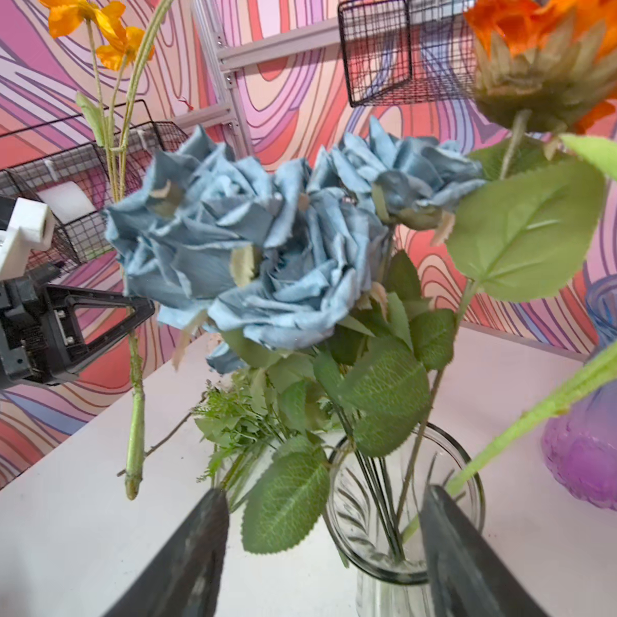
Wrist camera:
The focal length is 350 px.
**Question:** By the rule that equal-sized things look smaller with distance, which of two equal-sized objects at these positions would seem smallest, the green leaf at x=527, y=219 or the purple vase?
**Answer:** the purple vase

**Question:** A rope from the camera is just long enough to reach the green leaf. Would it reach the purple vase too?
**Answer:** no

